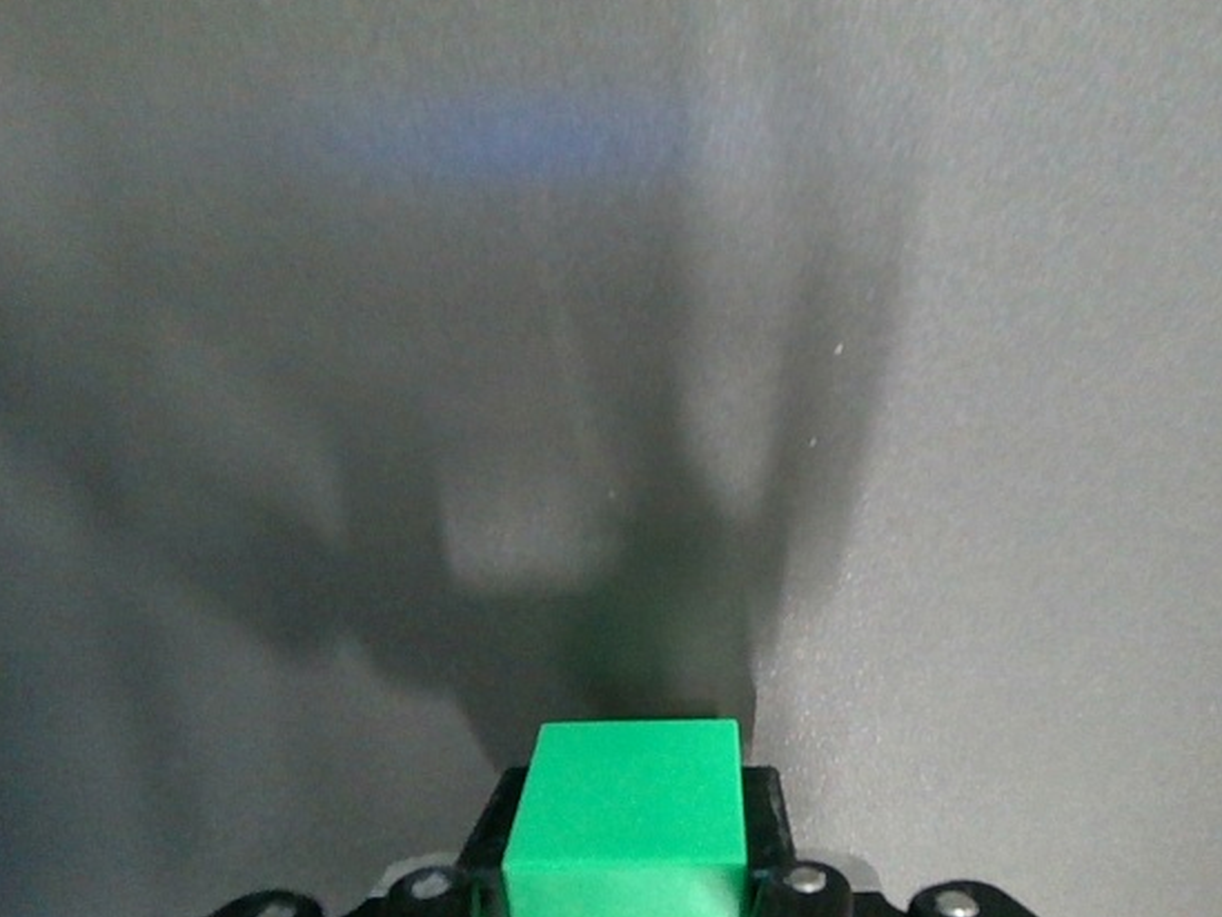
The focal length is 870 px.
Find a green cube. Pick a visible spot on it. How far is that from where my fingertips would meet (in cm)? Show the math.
Where the fingertips would meet: pixel (642, 854), depth ≈ 16.4 cm
Green cube: pixel (628, 869), depth ≈ 11.8 cm
Forward = object depth − fingertip depth = 11.8 − 16.4 = -4.6 cm
Right of the fingertips ≈ 0.1 cm
Down from the fingertips ≈ -1.5 cm
Straight-line distance = √(forward² + right² + down²) = √((-4.6)² + 0.1² + (-1.5)²) = 4.8 cm
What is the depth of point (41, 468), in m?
0.136
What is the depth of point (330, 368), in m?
0.132
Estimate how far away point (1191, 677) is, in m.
0.167
